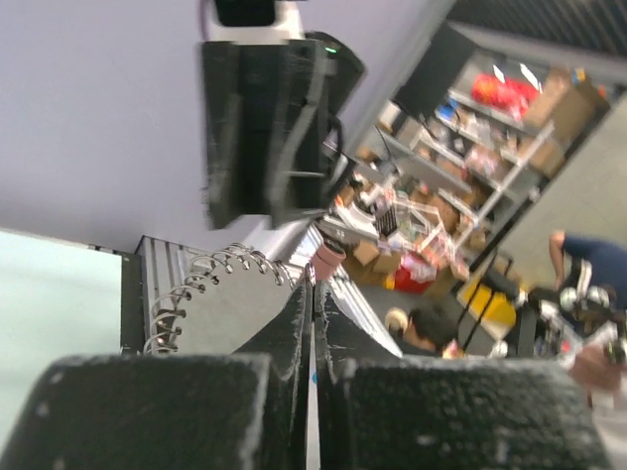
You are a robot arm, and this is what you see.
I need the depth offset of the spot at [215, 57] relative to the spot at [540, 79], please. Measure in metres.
-3.47 m
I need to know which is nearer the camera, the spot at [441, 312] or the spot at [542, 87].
The spot at [441, 312]
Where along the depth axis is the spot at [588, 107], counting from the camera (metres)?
3.51 m
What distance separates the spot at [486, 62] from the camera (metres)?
4.04 m
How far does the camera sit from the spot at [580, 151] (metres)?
3.54 m
